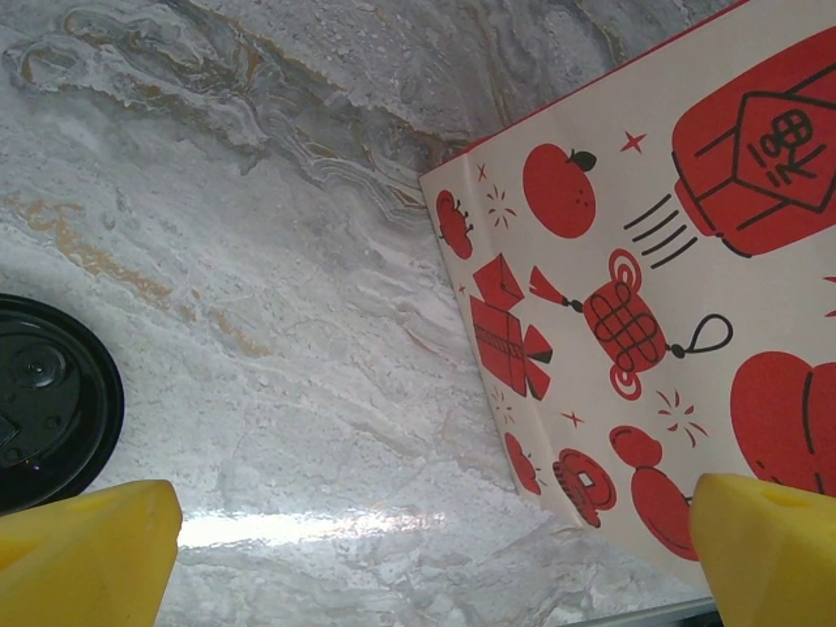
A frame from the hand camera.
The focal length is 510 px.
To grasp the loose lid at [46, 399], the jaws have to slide left.
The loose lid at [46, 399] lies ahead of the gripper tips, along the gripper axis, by 10 centimeters.
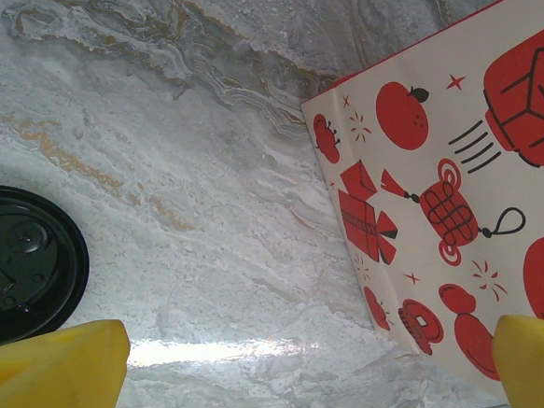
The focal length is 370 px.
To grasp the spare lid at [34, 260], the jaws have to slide left.
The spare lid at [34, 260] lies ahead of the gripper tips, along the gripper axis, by 10 centimeters.
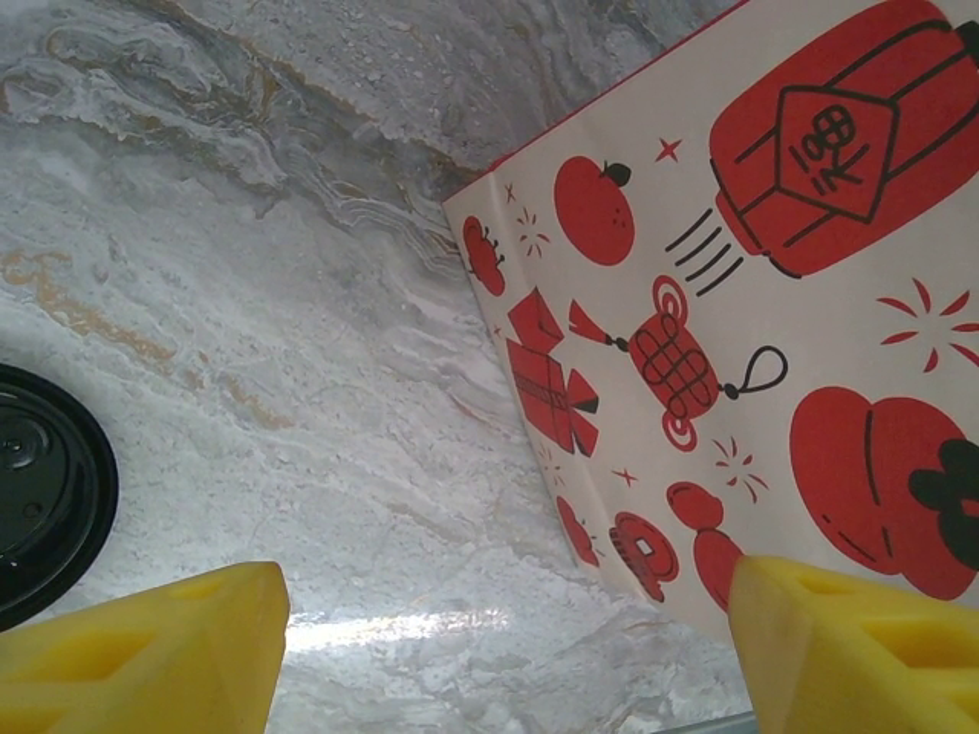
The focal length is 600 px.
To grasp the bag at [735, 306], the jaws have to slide right.
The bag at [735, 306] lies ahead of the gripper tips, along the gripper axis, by 10 centimeters.
